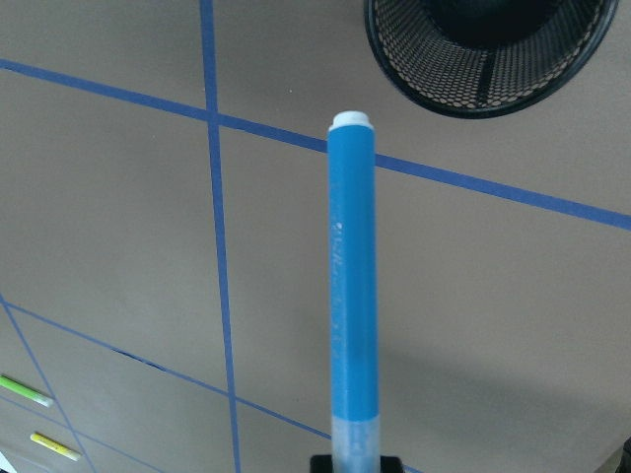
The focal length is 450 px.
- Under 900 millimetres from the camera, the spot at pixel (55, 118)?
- Yes
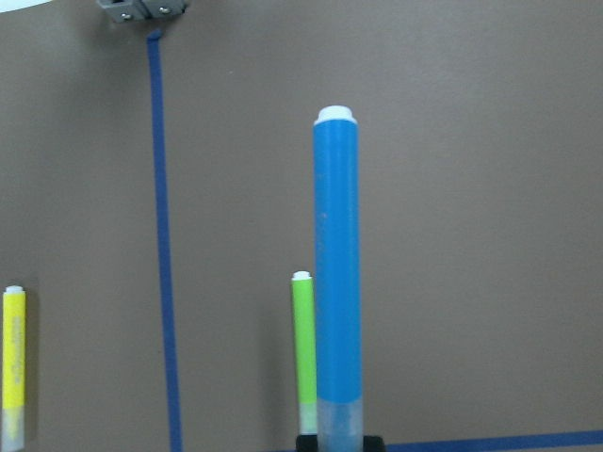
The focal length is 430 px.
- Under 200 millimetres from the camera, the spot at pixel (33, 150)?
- No
